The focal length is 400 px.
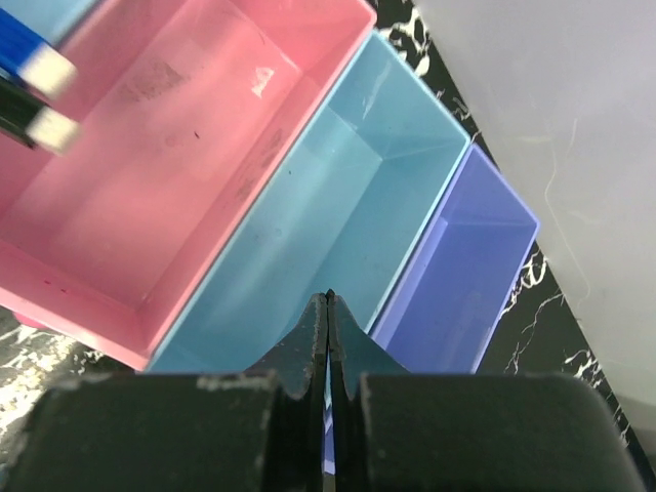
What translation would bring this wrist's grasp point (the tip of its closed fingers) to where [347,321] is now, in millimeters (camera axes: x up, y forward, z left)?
(-1, -36, -6)

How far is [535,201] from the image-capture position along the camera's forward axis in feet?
1.042

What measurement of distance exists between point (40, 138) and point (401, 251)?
147mm

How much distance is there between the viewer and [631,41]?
202 mm

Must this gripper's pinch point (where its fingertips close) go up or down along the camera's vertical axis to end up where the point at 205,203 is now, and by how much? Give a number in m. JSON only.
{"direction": "up", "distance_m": 0.044}

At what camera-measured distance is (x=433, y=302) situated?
10.18 inches

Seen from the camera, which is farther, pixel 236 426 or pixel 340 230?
pixel 340 230

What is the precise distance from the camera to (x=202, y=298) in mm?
208

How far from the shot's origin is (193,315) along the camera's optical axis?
20.6 centimetres

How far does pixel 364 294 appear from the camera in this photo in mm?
205

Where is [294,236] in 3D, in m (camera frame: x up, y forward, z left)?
(0.008, 0.232, 0.022)

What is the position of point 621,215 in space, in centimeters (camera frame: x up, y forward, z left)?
(2.4, 27.3, -19.9)

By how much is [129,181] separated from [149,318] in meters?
0.071

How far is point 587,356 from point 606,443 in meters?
0.443

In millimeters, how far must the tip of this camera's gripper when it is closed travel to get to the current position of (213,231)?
54

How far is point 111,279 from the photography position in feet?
0.615

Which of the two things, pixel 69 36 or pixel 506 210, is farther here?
pixel 506 210

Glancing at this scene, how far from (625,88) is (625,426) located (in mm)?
396

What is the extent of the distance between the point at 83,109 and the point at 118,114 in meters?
0.015

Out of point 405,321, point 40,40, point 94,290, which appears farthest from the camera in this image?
point 405,321

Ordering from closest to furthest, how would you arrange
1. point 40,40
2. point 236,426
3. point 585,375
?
point 236,426, point 40,40, point 585,375

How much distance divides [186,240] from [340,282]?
0.085 m

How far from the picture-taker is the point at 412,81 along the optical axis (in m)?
0.195

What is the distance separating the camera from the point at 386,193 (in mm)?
236

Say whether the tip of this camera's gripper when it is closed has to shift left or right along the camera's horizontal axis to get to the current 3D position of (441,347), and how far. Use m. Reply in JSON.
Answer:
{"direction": "right", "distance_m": 0.066}

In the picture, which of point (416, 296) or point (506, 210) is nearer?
point (506, 210)

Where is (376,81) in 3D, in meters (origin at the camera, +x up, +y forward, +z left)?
(0.087, 0.205, -0.023)
